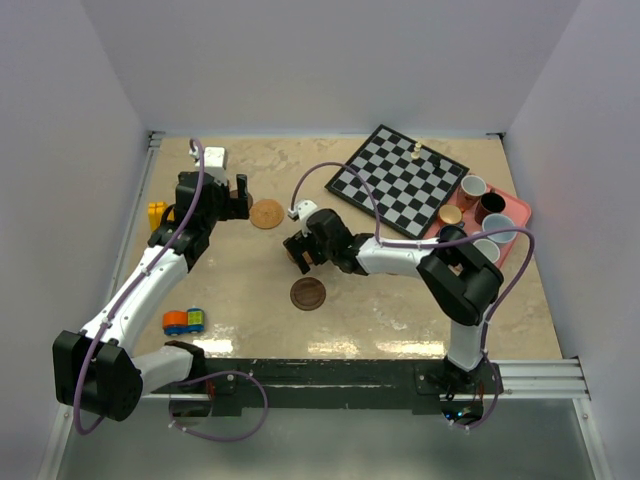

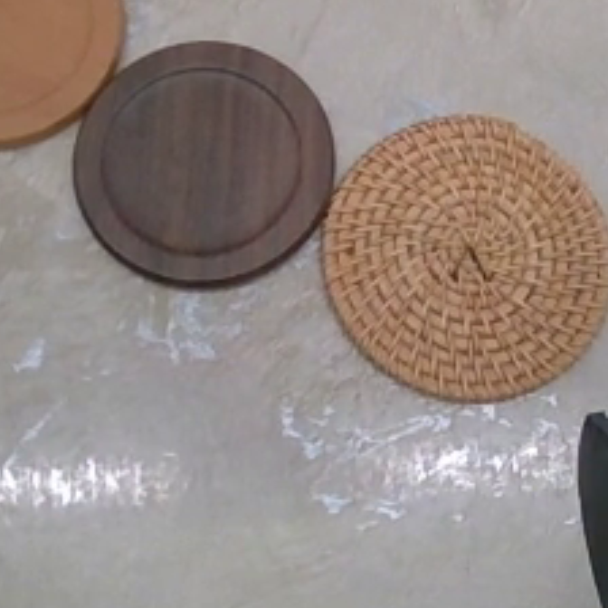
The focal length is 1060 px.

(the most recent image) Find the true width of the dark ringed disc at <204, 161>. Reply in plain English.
Something like 89 millimeters.
